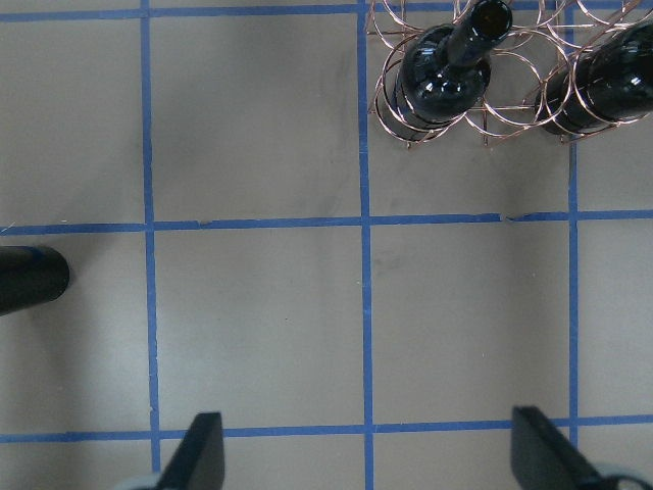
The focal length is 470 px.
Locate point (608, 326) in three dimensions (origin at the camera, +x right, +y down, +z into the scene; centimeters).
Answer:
(31.8, 9.7, 54.2)

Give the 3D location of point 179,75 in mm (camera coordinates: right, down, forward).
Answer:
(-172, -186, 526)

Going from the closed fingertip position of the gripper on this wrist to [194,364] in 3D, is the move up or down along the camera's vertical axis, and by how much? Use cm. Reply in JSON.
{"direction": "down", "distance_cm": 8.0}

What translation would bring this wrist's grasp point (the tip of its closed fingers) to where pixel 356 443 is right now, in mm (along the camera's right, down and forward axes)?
(17, 172, 383)

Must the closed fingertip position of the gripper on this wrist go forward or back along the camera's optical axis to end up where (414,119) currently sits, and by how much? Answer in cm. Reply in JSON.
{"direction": "forward", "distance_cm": 26.2}

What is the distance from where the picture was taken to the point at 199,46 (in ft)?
1.724

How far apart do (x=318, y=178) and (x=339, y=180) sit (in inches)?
0.91

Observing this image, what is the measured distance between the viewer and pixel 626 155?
0.535m

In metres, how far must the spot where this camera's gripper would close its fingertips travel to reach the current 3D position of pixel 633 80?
0.365

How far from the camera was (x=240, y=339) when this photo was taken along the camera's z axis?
0.537 m

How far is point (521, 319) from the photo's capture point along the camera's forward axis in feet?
1.772

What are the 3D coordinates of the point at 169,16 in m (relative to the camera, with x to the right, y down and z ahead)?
(-0.181, -0.251, 0.524)

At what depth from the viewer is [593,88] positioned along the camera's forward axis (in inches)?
16.17

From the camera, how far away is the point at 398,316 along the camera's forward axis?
1.766ft

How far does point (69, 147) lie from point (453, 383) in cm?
51.0

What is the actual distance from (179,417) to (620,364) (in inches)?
20.18

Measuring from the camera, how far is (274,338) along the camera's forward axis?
537mm

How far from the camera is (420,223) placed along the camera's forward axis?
1.755 ft

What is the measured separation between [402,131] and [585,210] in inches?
9.28

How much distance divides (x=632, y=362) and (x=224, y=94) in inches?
21.98

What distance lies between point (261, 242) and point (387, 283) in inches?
5.90

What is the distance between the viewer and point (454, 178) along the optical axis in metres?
0.534
